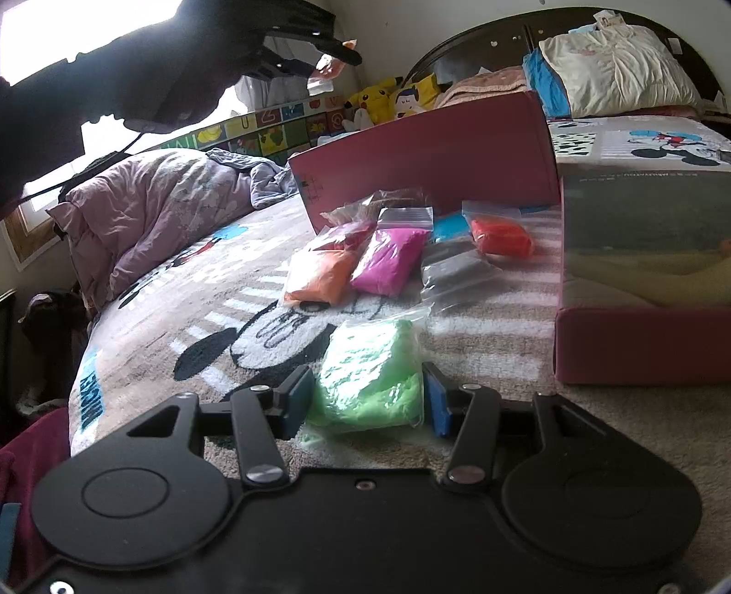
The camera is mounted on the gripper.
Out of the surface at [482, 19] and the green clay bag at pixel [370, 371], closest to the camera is the green clay bag at pixel [370, 371].
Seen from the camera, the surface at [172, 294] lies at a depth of 17.6 inches.
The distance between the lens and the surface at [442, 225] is 10.3 inches.
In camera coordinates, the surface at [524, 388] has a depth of 4.6 inches.
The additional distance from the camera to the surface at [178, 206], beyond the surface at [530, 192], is 21.7 inches.
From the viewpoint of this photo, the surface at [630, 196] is 6.3 inches away.
